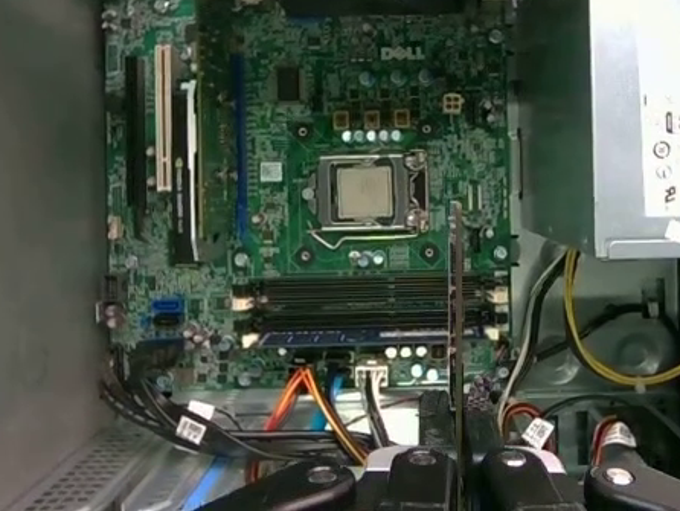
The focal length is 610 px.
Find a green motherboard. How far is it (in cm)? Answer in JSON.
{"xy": [291, 157], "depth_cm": 36.7}
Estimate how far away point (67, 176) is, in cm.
32.7
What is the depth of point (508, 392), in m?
0.36
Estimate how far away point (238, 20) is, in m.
0.37
